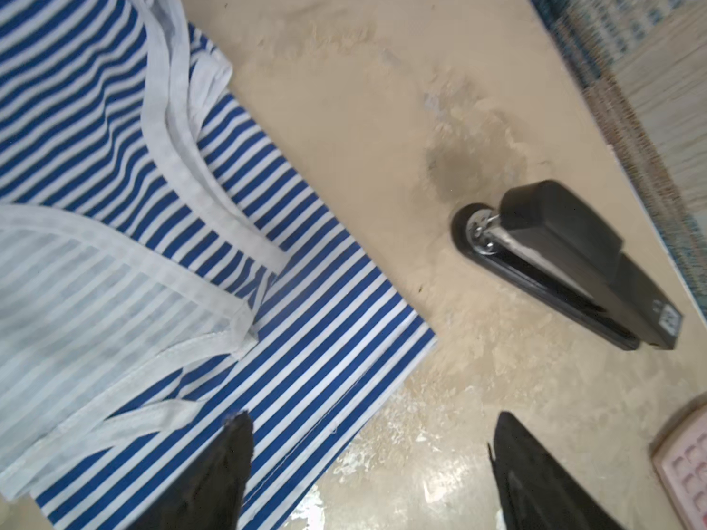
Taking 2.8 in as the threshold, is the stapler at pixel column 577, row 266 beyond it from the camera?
yes
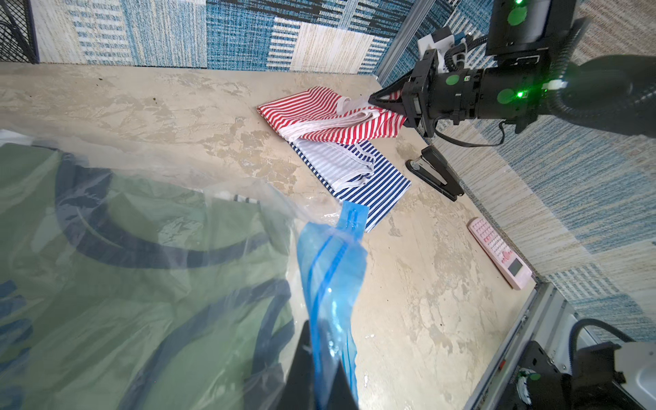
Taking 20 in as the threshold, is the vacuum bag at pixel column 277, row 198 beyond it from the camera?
no
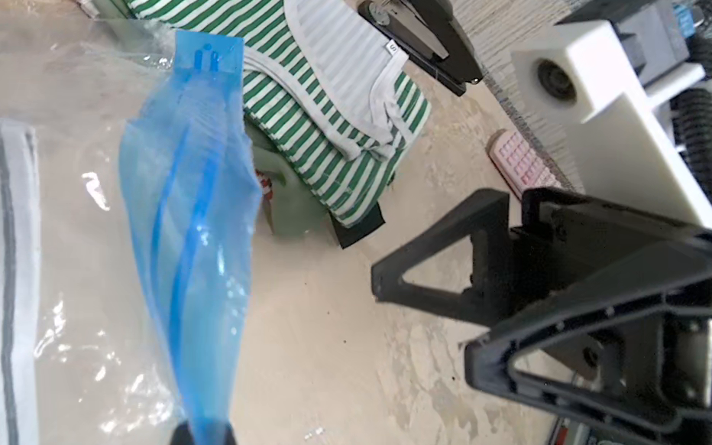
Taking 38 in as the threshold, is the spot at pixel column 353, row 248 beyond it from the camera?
no
